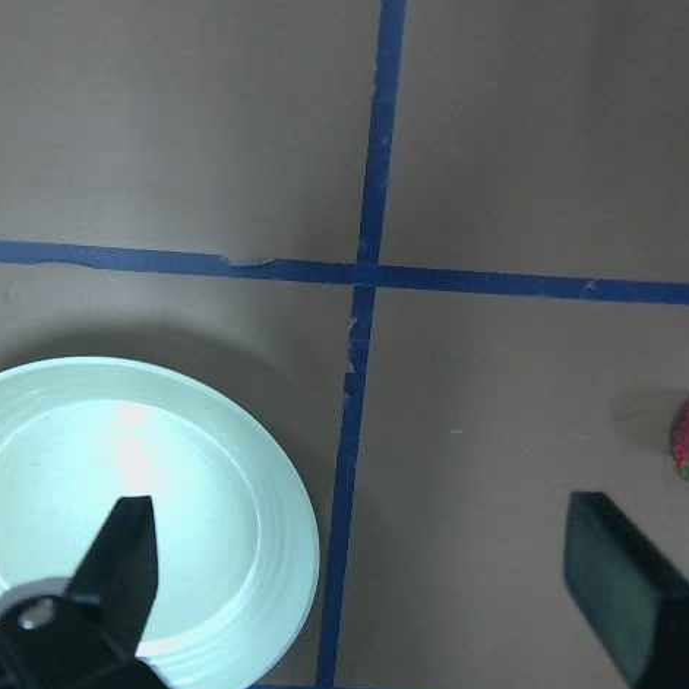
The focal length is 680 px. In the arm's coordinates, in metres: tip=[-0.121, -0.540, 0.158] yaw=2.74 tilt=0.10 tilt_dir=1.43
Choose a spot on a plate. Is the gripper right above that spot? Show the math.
Plate: at (10, 482)
Going straight down, the gripper lands at: (334, 333)
Gap right in the picture ≈ -0.154 m
Gap up in the picture ≈ -0.068 m
Picture right, in the arm's axes = (cos(yaw), sin(yaw)) = (cos(2.74), sin(2.74)) = (-0.920, 0.391)
Picture up, in the arm's axes = (-sin(yaw), cos(yaw)) = (-0.391, -0.920)
Move = gap right · picture right + gap up · picture up = -0.154 · (-0.920, 0.391) + (-0.068) · (-0.391, -0.920) = (0.168, 0.002) m
Goal = tip + move = (-0.121, -0.540) + (0.168, 0.002) = (0.047, -0.538) m
Length of the move = √(0.168² + 0.002²) = 0.168 m
Lined up (within 0.02 m)? 0.168 ≥ 0.02, so no
